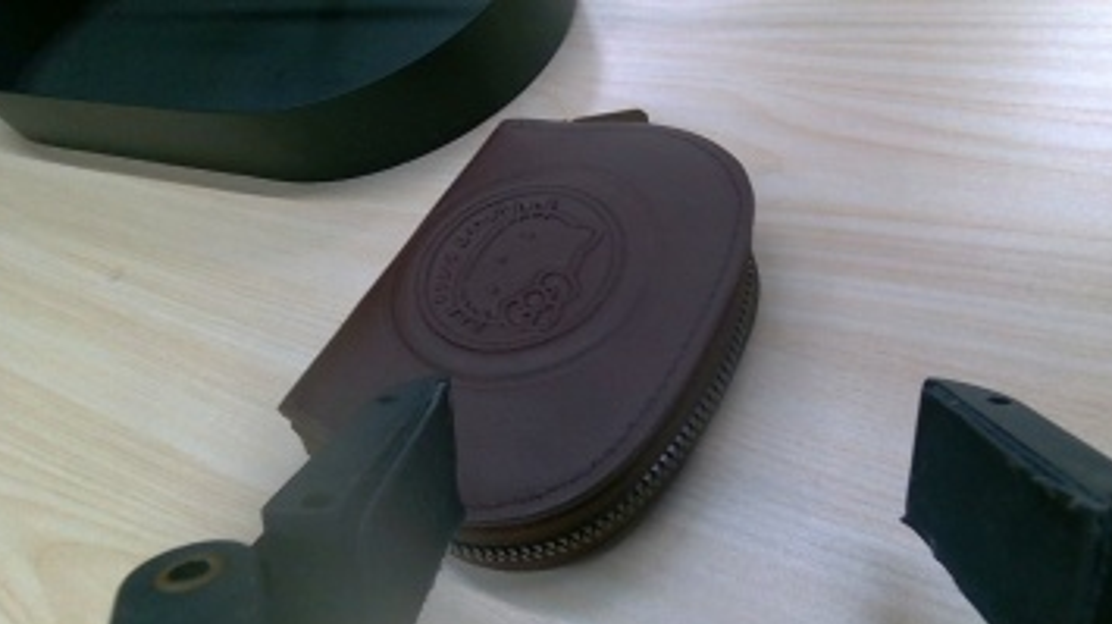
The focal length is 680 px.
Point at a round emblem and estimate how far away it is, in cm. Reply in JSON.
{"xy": [518, 274], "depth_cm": 15.2}
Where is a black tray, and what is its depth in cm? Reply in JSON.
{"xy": [151, 67], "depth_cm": 30.2}
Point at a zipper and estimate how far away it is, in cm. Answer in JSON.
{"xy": [537, 556], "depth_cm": 13.2}
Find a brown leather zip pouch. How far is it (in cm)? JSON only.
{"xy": [565, 290], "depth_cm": 14.6}
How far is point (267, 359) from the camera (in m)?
0.193
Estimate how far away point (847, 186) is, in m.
0.178
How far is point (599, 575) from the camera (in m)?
0.141
